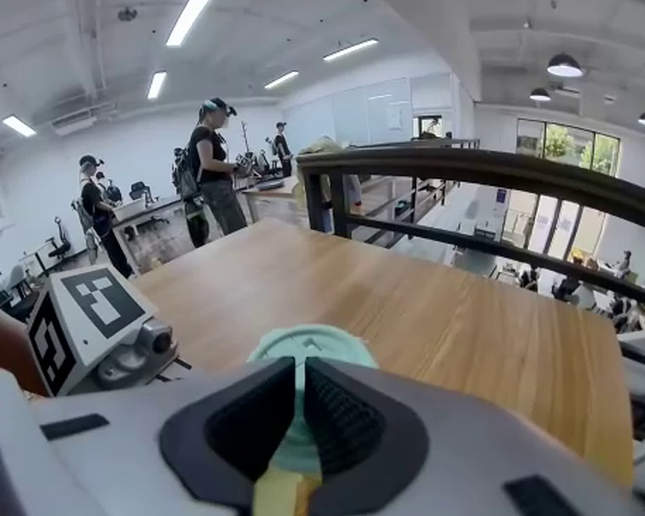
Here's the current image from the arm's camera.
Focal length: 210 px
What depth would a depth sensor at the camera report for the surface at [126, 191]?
about 3.85 m
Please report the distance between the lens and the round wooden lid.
I can't tell, because I don't see any round wooden lid.
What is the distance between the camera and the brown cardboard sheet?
I don't see any brown cardboard sheet in this image.
